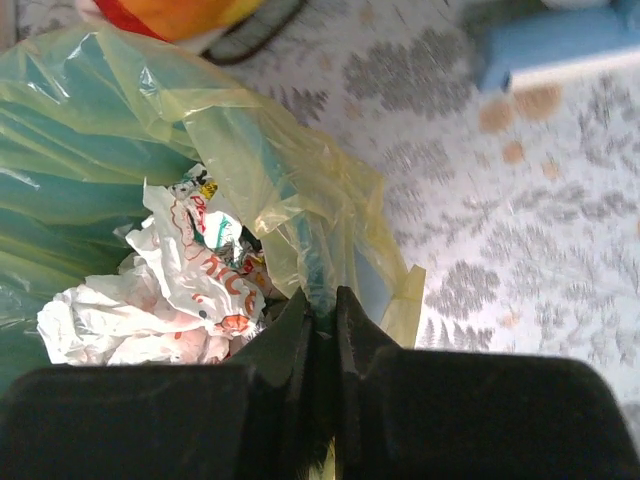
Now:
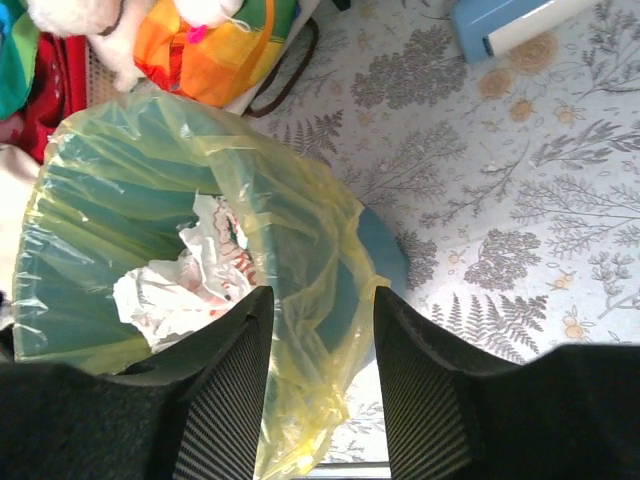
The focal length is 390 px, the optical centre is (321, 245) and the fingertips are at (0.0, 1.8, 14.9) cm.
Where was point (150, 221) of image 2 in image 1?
[77, 226]
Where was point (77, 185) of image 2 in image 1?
out of view
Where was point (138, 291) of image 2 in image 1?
[74, 319]
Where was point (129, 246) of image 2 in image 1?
[52, 261]
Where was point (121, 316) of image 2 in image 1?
[52, 356]
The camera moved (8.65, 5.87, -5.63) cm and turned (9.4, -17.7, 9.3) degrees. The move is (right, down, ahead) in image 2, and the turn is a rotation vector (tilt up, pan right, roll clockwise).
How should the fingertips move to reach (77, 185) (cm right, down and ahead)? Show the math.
In image 1: out of view, so can't triangulate
Depth by eye ~ 28.4 cm
Right of the camera ~ -18.0 cm
Down from the camera ~ -4.4 cm
From the fingertips = (right, down, depth) - fingertips = (-18.0, -4.4, 28.4) - (0.0, 1.8, 14.9) = (-18.0, -6.2, 13.5) cm
If I closed now, would that point be between the fingertips? no
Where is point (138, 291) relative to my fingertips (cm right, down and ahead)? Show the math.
In image 1: (74, 319)
Lens distortion: small
Corrected for the turn = (74, 319) rotated by (-9.4, 17.7, -9.3) degrees = (229, 401)
Parallax in y = 401 - 291 = 110 px
Pixels from centre = 401 - 245 = 156 px
Depth = (focal length * move down - pixels from centre * move ahead) / parallax = (390 * 5.87 - 156 * (-5.63)) / 110 = (2289.3 - (-878.28)) / 110 = 3167.58 / 110 = 28.8 cm
Right of the camera = (x - centre x) * depth / focal length = (138 - 321) * 28.8 / 390 = -13.5 cm
Down from the camera = (y - centre y) * depth / focal length = (291 - 245) * 28.8 / 390 = 3.4 cm
From the fingertips = (right, down, depth) - fingertips = (-13.5, 3.4, 28.8) - (0.0, 1.8, 14.9) = (-13.5, 1.6, 13.9) cm
If I closed now, would that point be between the fingertips? no
